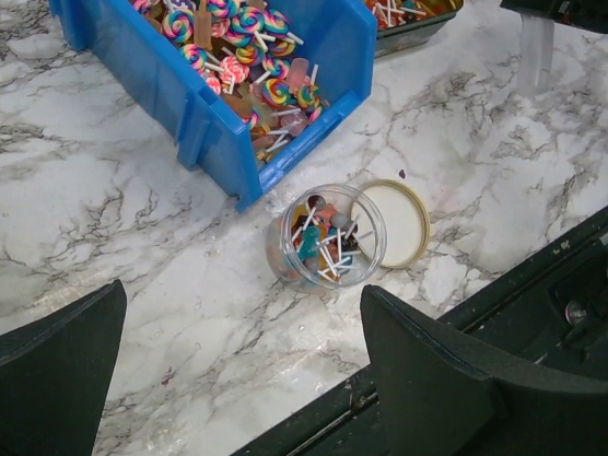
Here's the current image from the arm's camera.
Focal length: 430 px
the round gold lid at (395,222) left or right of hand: right
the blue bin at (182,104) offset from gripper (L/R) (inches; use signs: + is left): 2
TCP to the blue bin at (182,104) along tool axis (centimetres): 17
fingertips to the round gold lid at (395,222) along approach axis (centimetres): 20
